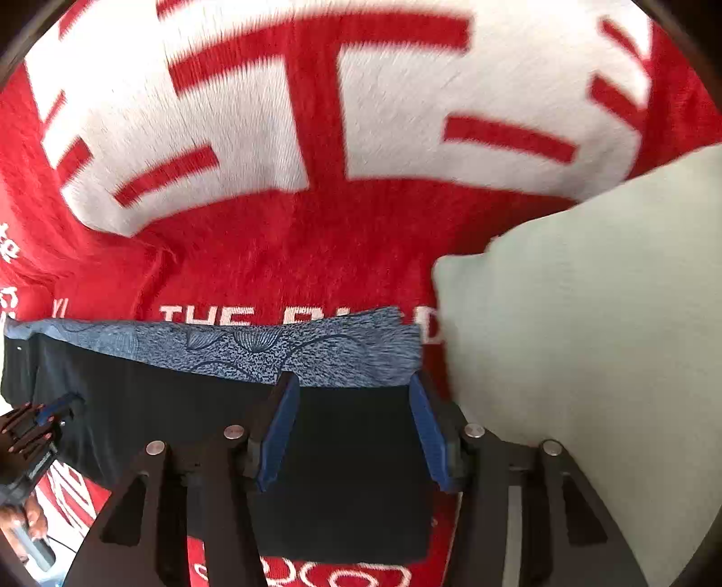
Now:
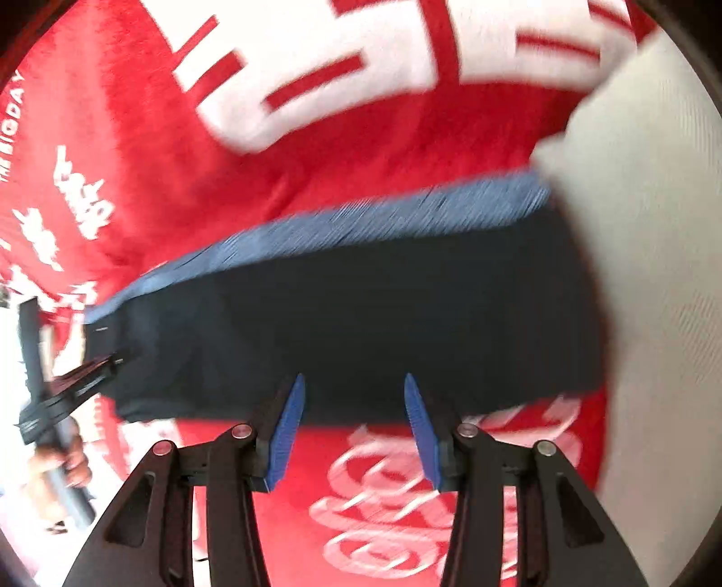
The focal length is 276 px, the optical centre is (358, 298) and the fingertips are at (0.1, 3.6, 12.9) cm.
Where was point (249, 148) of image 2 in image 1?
[116, 234]
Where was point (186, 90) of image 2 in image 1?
[53, 167]
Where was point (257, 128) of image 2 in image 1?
[117, 219]
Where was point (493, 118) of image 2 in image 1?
[390, 221]
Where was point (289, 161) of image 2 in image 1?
[159, 243]
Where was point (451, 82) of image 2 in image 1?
[334, 179]
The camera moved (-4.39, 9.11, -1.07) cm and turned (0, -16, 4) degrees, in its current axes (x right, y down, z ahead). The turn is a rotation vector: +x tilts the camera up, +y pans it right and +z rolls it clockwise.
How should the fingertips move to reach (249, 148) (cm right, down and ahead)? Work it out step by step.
In image 1: (116, 234)
Lens distortion: too large to triangulate
Depth ≈ 19.6 cm
Right of the camera ≈ -9.3 cm
Down from the camera ≈ -12.7 cm
From the fingertips = (right, down, depth) - fingertips = (-9.3, -12.7, 19.6) - (0.1, 3.6, 12.9) = (-9.4, -16.3, 6.7) cm
If I closed now, would that point be between the fingertips? no
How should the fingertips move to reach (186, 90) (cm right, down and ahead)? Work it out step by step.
In image 1: (53, 167)
Lens distortion: too large to triangulate
Depth ≈ 13.4 cm
Right of the camera ≈ -13.3 cm
Down from the camera ≈ -16.0 cm
From the fingertips = (right, down, depth) - fingertips = (-13.3, -16.0, 13.4) - (0.1, 3.6, 12.9) = (-13.4, -19.6, 0.5) cm
If I closed now, would that point be between the fingertips? no
